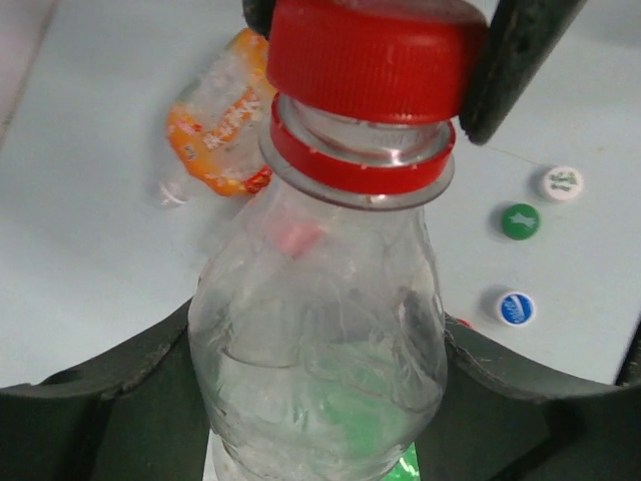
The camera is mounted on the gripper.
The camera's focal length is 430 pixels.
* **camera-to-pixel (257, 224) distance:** 0.09 m
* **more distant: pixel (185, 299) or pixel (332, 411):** Pixel (185, 299)
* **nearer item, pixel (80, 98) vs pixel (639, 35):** Pixel (639, 35)
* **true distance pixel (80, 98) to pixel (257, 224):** 0.53 m
